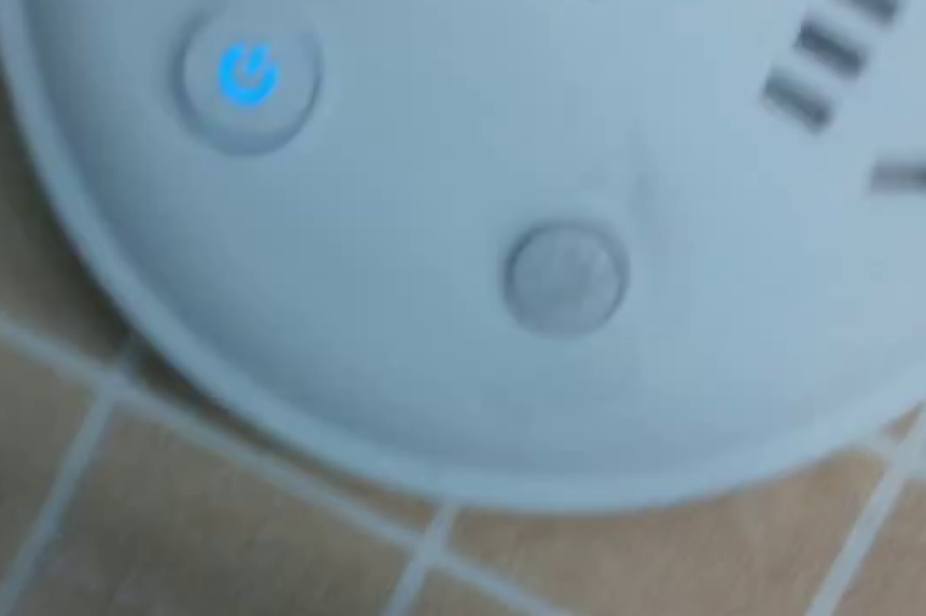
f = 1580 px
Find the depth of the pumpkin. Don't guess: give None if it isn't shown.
None
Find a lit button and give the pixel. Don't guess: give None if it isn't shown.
(249, 79)
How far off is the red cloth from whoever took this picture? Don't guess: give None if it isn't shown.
None
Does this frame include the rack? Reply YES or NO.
NO
